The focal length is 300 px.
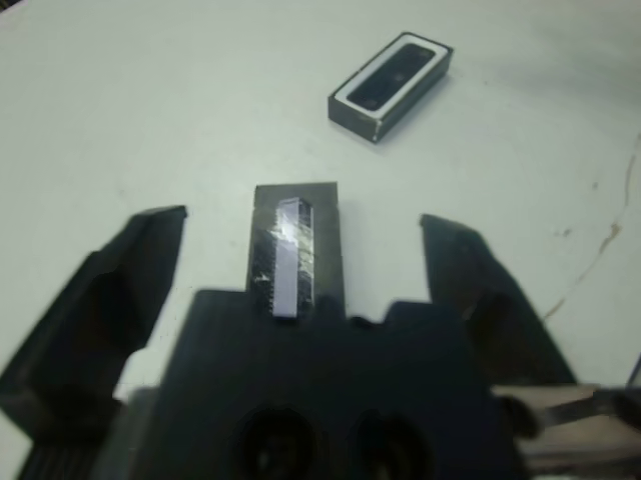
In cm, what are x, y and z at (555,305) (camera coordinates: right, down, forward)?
(14.0, 3.6, 16.2)

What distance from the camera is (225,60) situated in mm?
292

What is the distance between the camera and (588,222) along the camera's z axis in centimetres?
18.2

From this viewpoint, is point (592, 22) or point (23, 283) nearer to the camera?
point (23, 283)

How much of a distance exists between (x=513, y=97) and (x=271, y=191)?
0.703 feet

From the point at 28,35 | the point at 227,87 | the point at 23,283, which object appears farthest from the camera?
the point at 28,35

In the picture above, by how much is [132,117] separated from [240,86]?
103 millimetres

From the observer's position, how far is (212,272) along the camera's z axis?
0.195 m

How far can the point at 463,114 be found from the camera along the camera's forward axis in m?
0.236

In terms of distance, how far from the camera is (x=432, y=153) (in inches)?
8.72

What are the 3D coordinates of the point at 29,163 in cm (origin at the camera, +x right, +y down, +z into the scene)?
(-24.6, -7.0, 26.2)

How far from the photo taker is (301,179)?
0.222 metres

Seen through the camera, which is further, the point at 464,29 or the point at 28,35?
the point at 28,35

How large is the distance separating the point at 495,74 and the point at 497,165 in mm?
104

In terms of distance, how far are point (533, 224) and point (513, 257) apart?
29 millimetres

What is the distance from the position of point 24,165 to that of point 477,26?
446 mm

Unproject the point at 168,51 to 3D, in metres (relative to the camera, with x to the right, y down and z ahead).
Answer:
(-0.141, -0.200, 0.310)

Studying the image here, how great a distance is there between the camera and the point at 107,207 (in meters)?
0.231

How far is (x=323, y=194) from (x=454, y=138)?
12.2 centimetres

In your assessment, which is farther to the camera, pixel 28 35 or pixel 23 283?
pixel 28 35

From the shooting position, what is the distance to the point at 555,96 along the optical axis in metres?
0.233

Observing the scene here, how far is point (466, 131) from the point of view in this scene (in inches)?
8.94

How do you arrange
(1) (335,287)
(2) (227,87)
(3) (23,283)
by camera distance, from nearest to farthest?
(1) (335,287), (3) (23,283), (2) (227,87)
